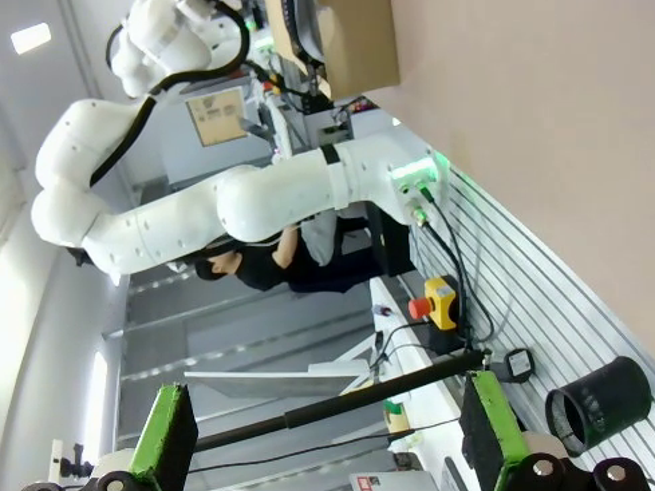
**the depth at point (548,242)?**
Looks like 34.4 cm.

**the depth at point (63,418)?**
Looks like 251.9 cm.

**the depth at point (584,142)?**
Looks like 27.1 cm.

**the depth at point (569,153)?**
Looks like 29.0 cm.

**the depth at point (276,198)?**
Looks like 79.3 cm.

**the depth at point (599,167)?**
Looks like 26.5 cm.

